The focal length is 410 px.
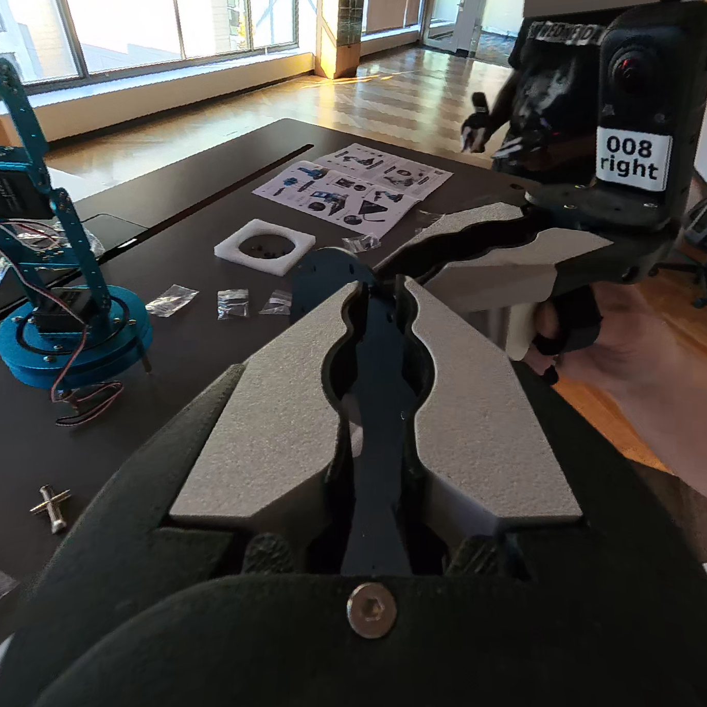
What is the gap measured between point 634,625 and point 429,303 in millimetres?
81

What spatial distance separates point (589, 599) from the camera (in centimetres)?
5.5

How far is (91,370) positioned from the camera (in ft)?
1.299

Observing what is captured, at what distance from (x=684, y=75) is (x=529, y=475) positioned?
0.645 feet

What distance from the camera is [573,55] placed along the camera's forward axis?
2.575 ft

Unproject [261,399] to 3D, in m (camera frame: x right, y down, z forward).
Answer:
(-0.019, 0.009, 0.089)

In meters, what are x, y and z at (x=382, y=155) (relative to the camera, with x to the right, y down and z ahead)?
(0.078, -0.521, 1.038)

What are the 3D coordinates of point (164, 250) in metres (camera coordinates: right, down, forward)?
(-0.286, -0.162, 0.650)

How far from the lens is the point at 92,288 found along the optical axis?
0.394 metres

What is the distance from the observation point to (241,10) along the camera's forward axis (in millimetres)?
4705

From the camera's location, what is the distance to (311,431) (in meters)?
0.081

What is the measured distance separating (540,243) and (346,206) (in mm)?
686

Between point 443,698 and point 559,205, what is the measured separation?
0.211 meters

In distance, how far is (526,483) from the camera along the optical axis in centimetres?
6.9

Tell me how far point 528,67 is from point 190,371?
3.356 ft

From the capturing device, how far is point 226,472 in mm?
75

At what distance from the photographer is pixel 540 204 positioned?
0.670 feet

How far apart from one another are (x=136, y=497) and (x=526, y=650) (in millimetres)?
61
